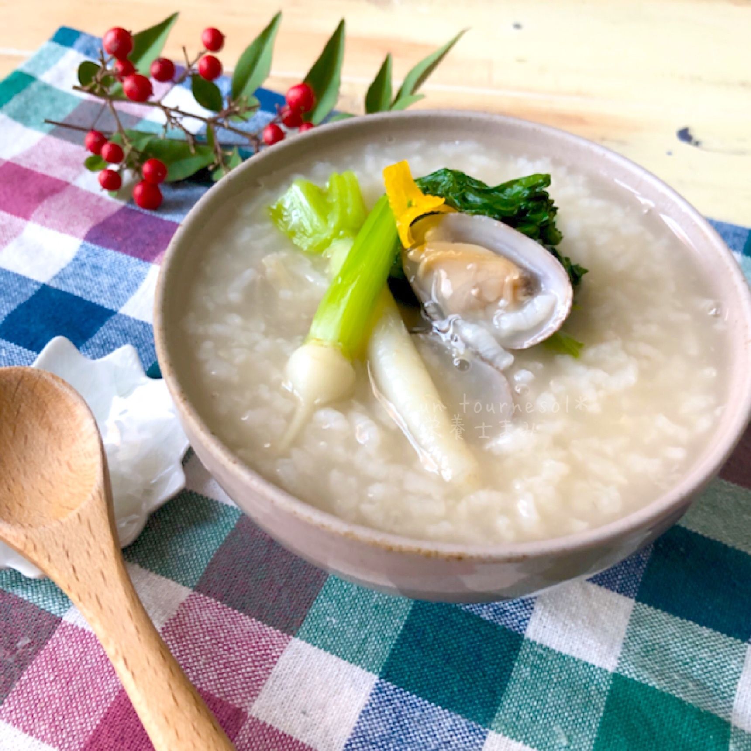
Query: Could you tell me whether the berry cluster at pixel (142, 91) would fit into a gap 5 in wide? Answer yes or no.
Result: yes
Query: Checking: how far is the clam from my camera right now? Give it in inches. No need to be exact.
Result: 11 in
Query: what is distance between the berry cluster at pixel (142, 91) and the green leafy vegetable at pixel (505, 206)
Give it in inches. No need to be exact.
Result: 5 in
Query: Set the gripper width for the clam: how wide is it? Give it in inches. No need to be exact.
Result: 1 in
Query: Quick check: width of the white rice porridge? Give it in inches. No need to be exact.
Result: 5 in
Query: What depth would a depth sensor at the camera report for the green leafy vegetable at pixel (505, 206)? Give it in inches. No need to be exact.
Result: 11 in
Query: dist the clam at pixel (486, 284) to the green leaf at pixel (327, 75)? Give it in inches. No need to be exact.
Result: 6 in
